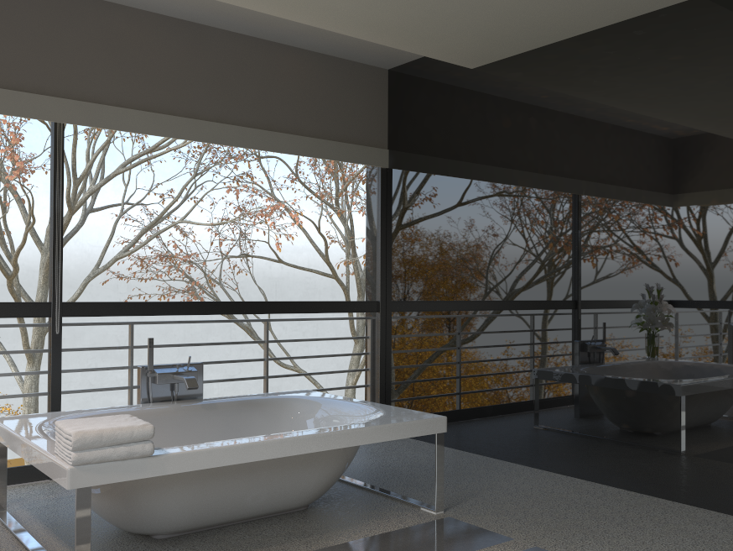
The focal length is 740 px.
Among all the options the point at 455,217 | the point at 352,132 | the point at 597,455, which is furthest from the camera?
the point at 352,132

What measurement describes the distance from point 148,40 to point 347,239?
17661 mm

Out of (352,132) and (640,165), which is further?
(352,132)

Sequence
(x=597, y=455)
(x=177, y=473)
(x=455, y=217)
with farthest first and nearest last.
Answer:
(x=455, y=217)
(x=597, y=455)
(x=177, y=473)

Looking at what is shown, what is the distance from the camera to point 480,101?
17.6 ft

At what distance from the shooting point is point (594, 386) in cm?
459

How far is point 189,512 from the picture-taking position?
3.36 m

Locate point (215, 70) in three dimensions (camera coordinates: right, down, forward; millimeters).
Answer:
(-1060, -1430, 5195)

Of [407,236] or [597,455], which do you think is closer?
[597,455]

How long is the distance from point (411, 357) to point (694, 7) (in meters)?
3.11

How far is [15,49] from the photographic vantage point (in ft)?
14.4

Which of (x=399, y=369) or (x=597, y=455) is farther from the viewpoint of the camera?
(x=399, y=369)

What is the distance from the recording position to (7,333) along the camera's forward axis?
5705 mm

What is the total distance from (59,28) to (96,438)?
9.52 ft

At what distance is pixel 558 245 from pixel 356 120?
6.71 ft

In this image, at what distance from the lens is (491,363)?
17.2 feet

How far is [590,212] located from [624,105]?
26.1 inches

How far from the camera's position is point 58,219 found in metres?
4.52

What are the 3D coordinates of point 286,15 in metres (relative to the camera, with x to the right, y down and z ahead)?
(-0.47, -1.53, 4.39)

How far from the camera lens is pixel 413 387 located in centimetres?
588

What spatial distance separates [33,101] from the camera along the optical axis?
4425mm

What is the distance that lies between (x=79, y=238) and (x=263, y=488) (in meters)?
3.46

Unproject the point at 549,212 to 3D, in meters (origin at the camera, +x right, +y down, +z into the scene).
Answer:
(1.19, -0.41, 4.88)
